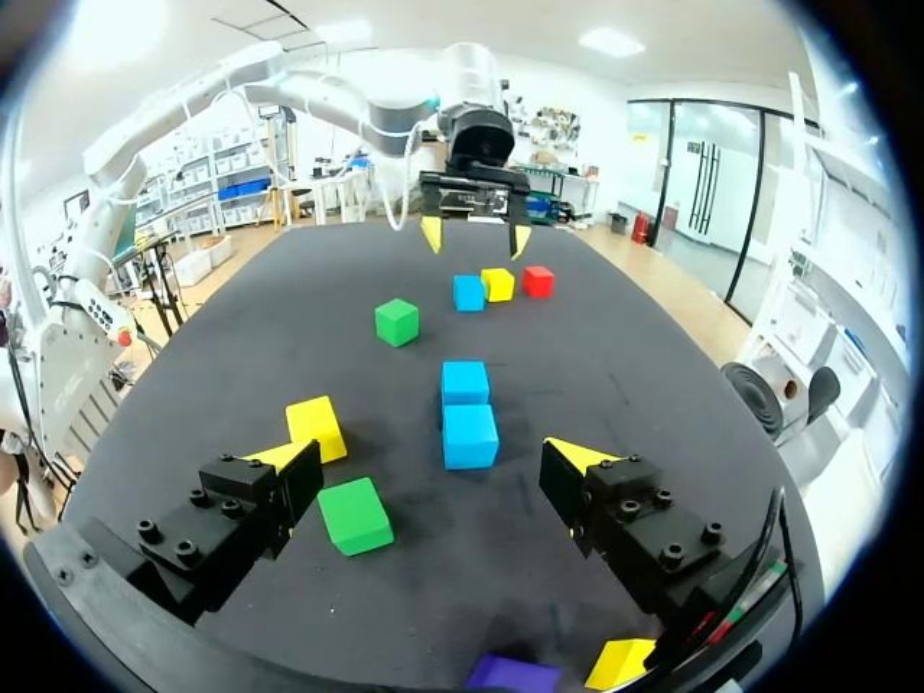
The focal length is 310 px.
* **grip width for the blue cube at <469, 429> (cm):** 3.1
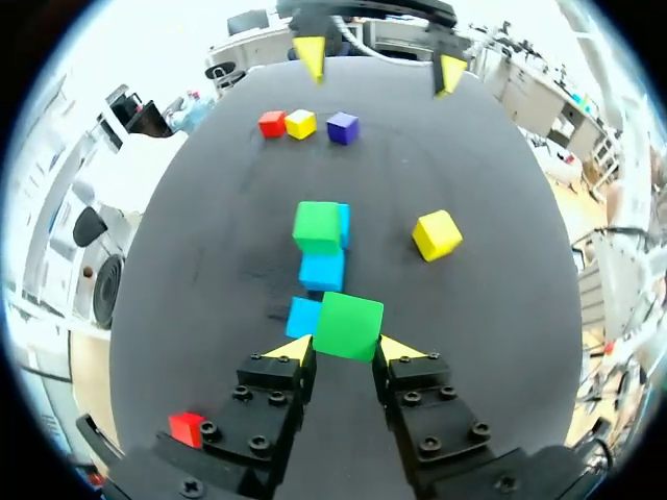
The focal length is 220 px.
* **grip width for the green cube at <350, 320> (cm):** 3.0
